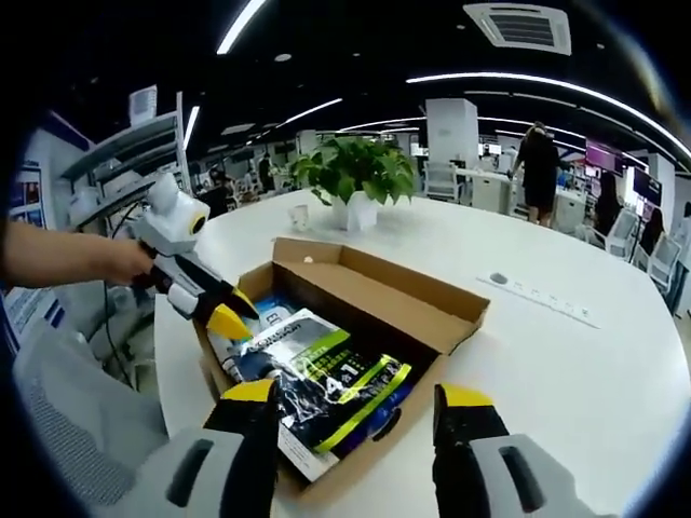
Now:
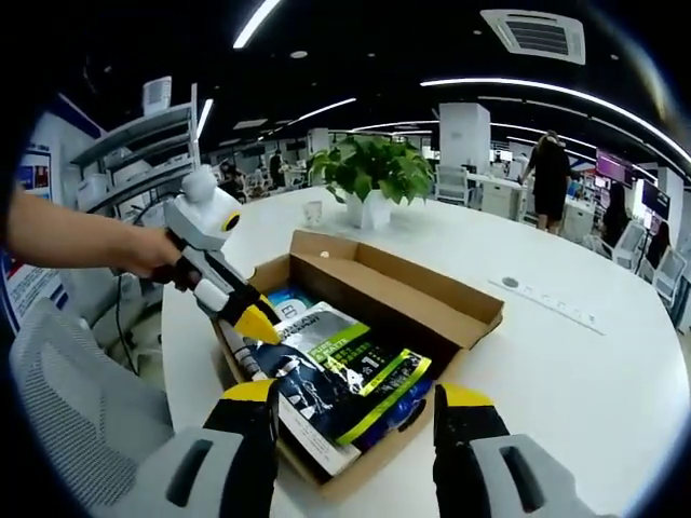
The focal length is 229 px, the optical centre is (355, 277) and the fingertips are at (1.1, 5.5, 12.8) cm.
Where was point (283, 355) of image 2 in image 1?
[265, 364]
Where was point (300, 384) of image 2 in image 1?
[282, 393]
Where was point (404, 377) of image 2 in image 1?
[383, 384]
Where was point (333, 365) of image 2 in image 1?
[313, 373]
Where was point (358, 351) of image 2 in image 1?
[338, 358]
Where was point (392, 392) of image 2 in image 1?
[371, 399]
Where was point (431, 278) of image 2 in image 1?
[415, 280]
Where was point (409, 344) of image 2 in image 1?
[389, 350]
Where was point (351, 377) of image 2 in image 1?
[330, 385]
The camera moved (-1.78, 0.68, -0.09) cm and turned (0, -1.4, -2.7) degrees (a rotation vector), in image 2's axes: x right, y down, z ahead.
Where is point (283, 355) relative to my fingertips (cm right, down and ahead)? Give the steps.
Same point in image 1: (265, 364)
Lens distortion: too large to triangulate
Depth: about 20.1 cm
Right of the camera: about -6.8 cm
Down from the camera: about 7.4 cm
Offset = (right, down, depth) - fingertips = (-6.8, 7.4, 20.1) - (1.1, 5.5, 12.8) = (-7.9, 1.9, 7.3) cm
Between the fingers? no
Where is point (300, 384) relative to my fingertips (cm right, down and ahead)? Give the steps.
Same point in image 1: (282, 393)
Lens distortion: too large to triangulate
Depth: about 17.2 cm
Right of the camera: about -4.5 cm
Down from the camera: about 8.9 cm
Offset = (right, down, depth) - fingertips = (-4.5, 8.9, 17.2) - (1.1, 5.5, 12.8) = (-5.6, 3.4, 4.4) cm
Between the fingers? no
